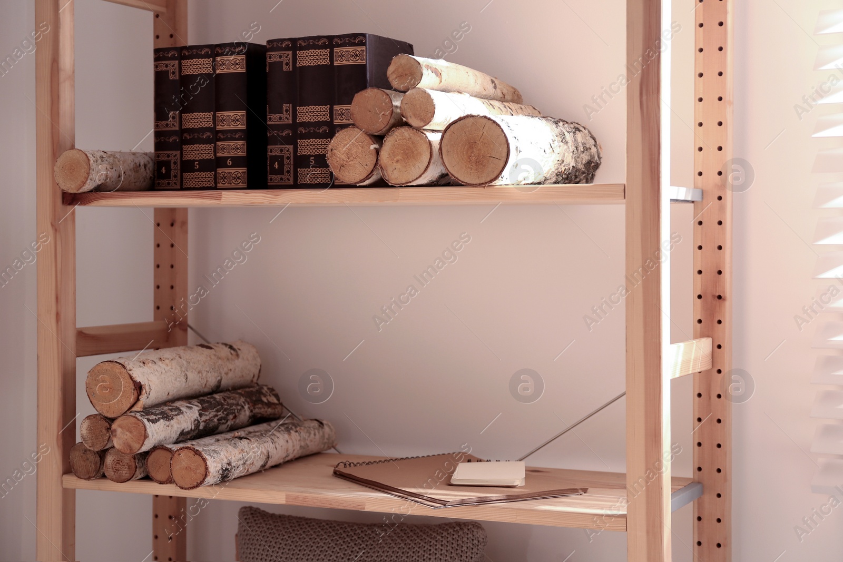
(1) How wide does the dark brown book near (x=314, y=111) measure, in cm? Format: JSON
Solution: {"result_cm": 5.2}
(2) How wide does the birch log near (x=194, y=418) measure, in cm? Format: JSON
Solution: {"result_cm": 5.7}
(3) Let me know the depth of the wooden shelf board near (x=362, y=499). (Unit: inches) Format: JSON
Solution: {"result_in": 72.3}
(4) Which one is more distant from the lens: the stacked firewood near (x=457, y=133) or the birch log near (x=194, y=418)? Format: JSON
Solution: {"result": "birch log"}
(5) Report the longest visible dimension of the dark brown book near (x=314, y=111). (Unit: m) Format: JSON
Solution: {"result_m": 0.222}
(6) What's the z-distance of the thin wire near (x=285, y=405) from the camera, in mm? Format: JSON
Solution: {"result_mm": 2253}
